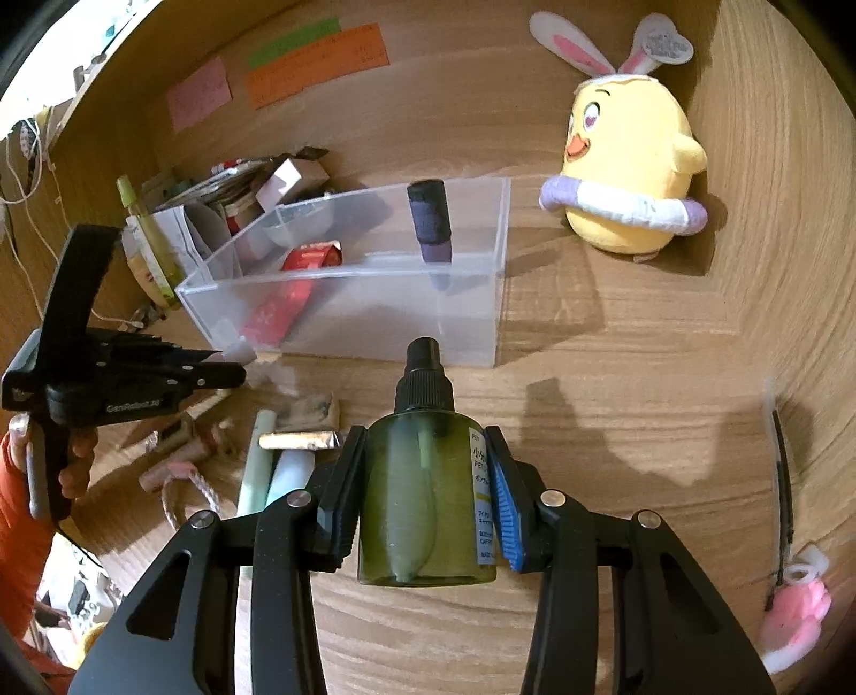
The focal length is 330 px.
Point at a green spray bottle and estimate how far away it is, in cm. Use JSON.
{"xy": [428, 481], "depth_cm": 8.4}
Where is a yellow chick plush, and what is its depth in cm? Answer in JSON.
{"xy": [626, 170], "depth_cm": 18.7}
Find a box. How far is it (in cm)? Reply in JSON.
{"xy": [374, 315], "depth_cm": 19.3}
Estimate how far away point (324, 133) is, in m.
0.352
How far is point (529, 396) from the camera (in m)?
0.182
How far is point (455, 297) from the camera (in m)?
0.168
